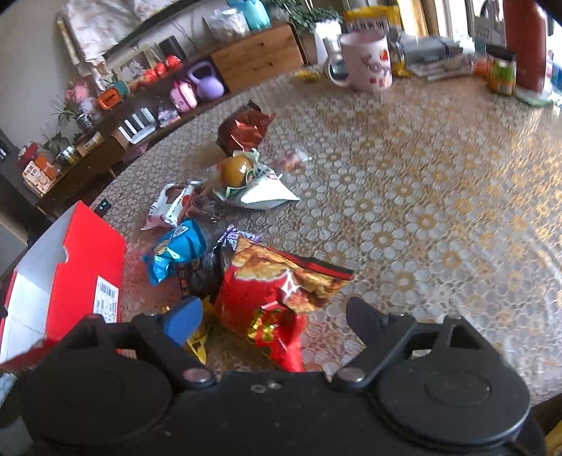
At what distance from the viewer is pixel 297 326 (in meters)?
0.174

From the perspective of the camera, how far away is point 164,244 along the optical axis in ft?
0.898

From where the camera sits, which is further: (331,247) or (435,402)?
(331,247)

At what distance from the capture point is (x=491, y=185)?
0.211m

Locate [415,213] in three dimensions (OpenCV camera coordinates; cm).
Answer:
(13.7, -2.5, 23.1)

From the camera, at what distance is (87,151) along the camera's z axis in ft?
4.888

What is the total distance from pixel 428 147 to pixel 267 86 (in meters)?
0.399

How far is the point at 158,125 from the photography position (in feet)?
5.173

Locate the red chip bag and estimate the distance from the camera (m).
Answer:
(277, 291), 0.167 m

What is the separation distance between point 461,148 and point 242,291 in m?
0.305

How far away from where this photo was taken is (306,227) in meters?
0.268

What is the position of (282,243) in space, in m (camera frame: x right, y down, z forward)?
(0.007, 0.004, 0.268)

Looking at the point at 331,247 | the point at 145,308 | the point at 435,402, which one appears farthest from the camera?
the point at 145,308

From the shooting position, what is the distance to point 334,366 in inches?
7.19

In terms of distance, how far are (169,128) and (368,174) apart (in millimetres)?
1655

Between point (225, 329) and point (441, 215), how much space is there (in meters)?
0.235

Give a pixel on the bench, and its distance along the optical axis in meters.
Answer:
(421, 196), 0.238 meters

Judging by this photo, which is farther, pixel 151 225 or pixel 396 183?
pixel 151 225

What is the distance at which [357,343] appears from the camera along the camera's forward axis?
0.187m
